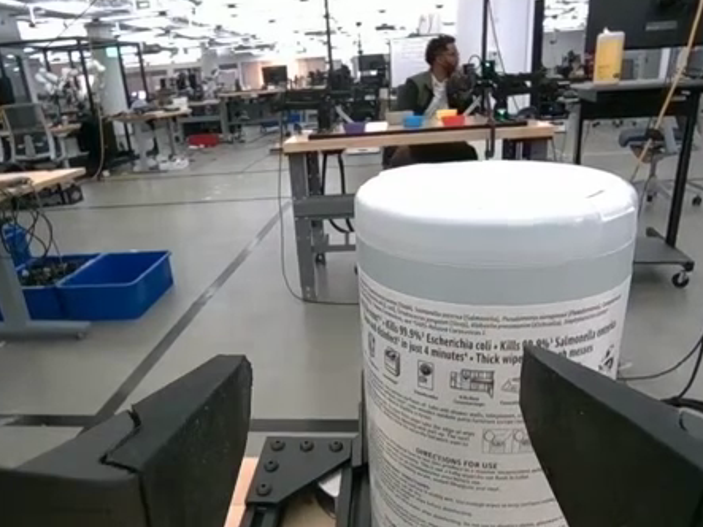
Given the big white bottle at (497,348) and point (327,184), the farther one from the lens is point (327,184).
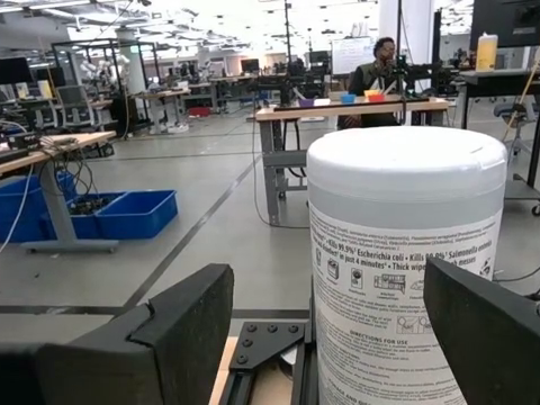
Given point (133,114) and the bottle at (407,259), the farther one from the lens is point (133,114).
